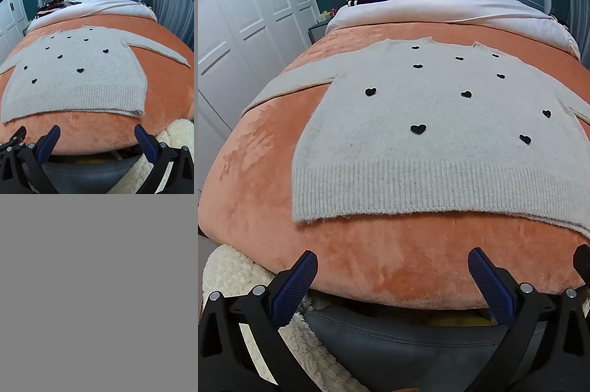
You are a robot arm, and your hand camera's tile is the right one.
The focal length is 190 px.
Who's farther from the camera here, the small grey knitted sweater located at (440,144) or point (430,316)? Point (430,316).
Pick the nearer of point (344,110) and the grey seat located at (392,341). The grey seat located at (392,341) is in front.
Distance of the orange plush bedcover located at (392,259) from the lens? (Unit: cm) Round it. Somewhere near 17 cm.
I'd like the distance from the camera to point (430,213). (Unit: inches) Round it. 7 in from the camera.
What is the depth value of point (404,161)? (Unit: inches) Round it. Point (404,161) sits about 8 in away.
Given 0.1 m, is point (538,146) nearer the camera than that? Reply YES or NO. NO
